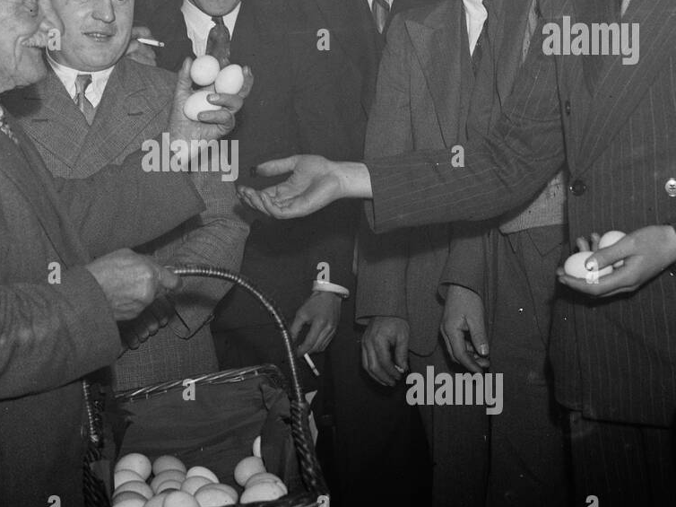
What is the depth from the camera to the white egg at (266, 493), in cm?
247.3
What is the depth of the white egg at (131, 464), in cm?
267.8
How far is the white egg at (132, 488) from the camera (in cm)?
257.4
